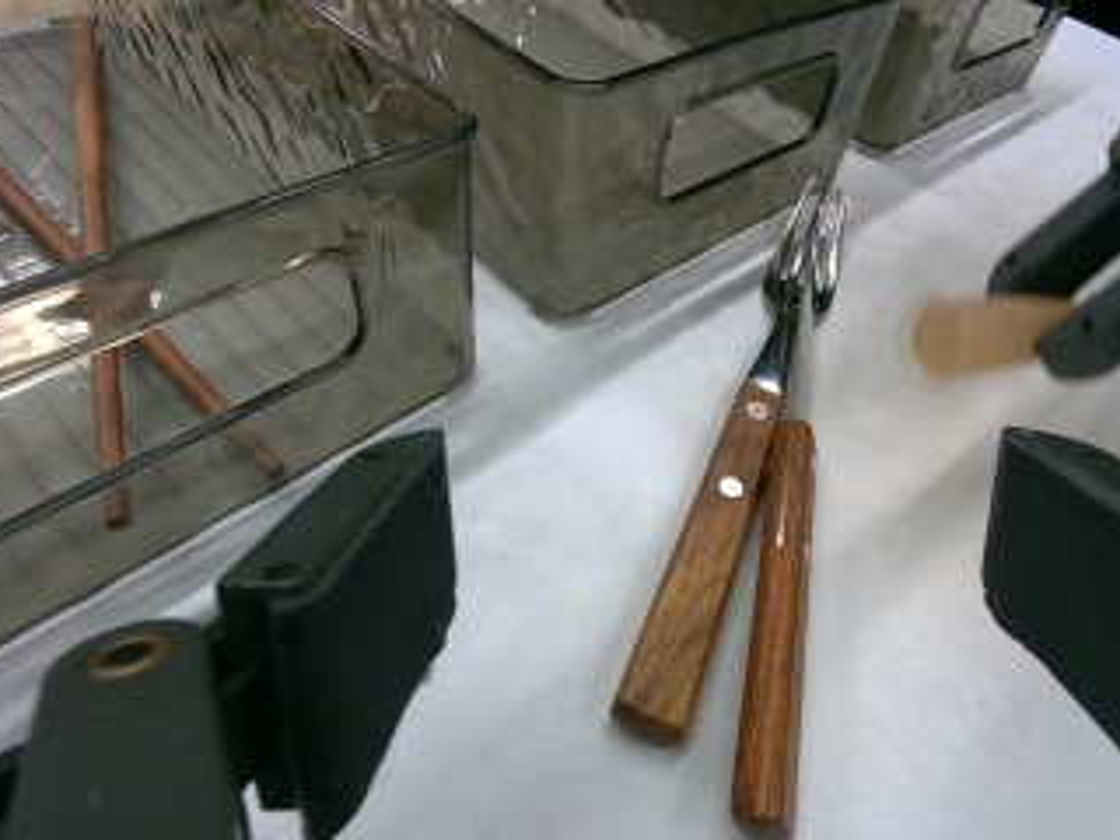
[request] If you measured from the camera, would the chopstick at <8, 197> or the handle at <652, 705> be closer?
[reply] The handle.
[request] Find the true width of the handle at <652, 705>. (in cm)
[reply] 1.4 centimeters.
